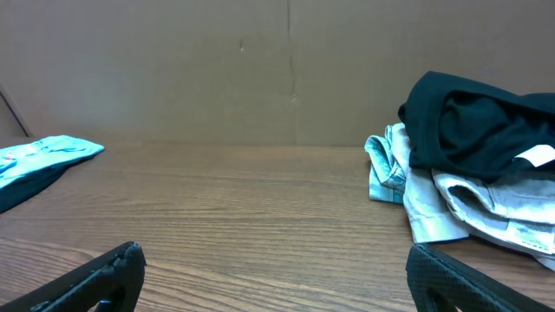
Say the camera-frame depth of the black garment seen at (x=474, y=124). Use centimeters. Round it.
Roughly 33 cm from the viewpoint.

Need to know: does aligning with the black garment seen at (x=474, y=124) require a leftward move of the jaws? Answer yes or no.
no

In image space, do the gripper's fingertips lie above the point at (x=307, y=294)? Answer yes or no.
Yes.

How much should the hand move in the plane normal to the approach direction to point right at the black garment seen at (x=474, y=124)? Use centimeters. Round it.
Move 24 cm right and 3 cm down.

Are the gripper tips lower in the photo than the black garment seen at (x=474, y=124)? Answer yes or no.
Yes.

